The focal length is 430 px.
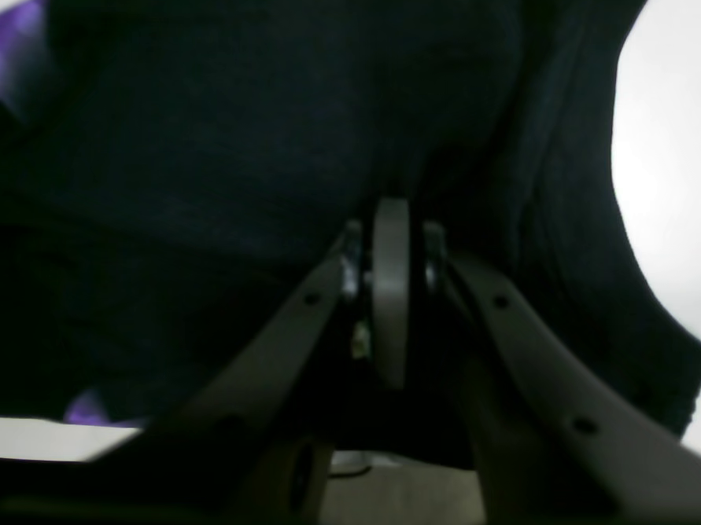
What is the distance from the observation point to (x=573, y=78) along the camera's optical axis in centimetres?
11.5

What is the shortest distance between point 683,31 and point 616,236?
0.062 metres

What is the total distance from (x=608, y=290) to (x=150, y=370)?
0.171 meters

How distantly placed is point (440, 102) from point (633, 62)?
0.058 m

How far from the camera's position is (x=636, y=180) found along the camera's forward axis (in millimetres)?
122

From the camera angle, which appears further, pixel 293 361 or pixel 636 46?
pixel 636 46

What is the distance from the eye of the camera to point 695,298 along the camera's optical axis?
125 mm

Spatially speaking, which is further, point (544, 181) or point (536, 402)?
point (544, 181)

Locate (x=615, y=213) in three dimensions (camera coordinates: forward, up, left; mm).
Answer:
(121, 15, -80)

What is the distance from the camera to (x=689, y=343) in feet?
0.405

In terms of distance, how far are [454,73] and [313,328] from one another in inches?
3.53

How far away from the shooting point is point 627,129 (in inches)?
4.73

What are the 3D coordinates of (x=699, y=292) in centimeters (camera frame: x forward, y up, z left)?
(12.4, -1.0, -11.1)

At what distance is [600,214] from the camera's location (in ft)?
0.396

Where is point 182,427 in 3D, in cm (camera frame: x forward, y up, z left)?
(6.1, -2.2, 2.2)

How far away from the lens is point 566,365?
0.209 feet

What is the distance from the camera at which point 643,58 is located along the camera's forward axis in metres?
0.118

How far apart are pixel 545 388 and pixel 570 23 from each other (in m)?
0.105

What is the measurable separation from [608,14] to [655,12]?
1.5 cm

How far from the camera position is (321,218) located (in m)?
0.151

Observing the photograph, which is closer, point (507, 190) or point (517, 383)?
point (517, 383)
